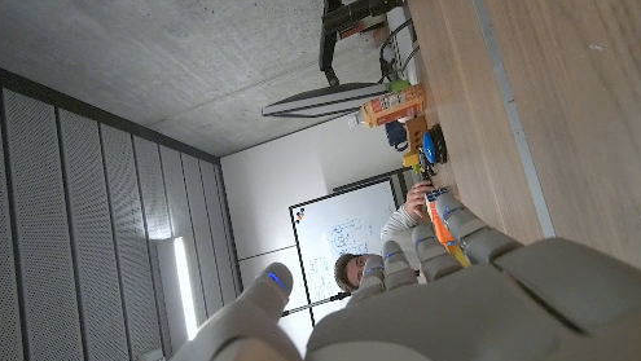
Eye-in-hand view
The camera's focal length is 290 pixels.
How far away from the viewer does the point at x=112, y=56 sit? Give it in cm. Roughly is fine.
139 cm
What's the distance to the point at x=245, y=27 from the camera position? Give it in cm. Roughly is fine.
140 cm
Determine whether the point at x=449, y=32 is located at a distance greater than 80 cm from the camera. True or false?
false
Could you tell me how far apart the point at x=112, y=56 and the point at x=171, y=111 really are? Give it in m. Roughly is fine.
0.49 m
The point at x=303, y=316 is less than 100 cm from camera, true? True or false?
false
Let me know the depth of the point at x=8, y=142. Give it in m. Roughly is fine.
1.26 m
